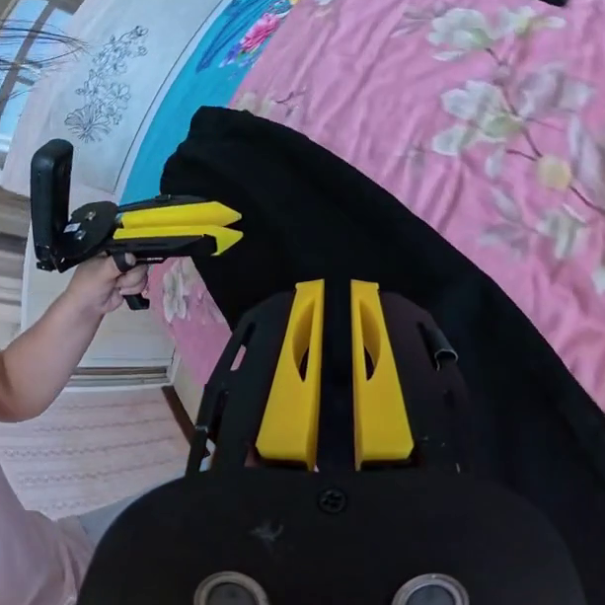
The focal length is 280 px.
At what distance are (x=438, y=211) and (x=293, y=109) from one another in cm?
33.7

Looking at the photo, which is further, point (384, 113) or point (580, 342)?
point (384, 113)

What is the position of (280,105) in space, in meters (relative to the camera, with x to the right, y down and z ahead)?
(-0.051, -0.375, 0.450)

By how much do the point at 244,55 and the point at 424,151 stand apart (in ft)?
2.47

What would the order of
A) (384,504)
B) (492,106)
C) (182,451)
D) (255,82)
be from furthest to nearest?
(182,451) → (255,82) → (492,106) → (384,504)

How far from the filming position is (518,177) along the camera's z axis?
212mm

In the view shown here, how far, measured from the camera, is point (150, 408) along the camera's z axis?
1866 millimetres

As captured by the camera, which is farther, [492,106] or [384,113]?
[384,113]

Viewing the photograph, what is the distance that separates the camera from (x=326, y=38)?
39.4cm

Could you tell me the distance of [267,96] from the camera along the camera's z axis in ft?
1.60

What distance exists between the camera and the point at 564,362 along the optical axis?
0.18 m

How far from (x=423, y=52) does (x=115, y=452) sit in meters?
2.21

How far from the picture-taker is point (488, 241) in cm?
23.4

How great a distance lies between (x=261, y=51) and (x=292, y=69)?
0.29m

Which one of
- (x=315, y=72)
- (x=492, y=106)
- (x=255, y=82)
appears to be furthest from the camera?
(x=255, y=82)

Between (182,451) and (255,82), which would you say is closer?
(255,82)

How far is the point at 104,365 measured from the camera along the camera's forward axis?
1.66 m

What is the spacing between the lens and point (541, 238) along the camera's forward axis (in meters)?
0.20

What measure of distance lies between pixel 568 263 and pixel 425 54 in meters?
0.34

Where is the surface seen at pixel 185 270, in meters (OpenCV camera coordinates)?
(-0.272, -0.070, 0.610)

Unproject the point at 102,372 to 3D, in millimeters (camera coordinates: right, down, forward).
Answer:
(-1393, 491, 1629)

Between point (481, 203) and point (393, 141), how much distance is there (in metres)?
0.14

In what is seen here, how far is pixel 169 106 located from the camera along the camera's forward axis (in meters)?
0.90
